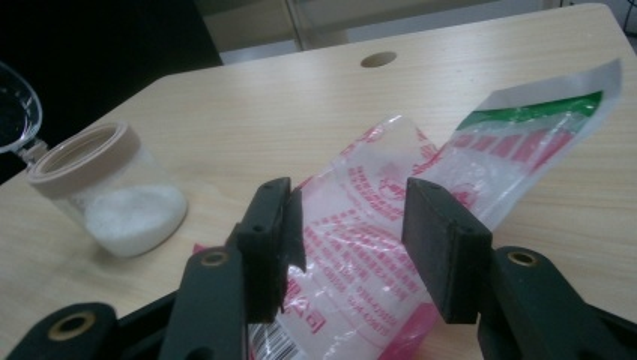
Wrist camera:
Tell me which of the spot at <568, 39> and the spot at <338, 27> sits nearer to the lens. spot at <568, 39>
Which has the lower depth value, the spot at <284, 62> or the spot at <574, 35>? spot at <574, 35>
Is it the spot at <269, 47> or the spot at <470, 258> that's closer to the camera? spot at <470, 258>
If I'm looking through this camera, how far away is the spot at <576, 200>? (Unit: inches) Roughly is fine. 8
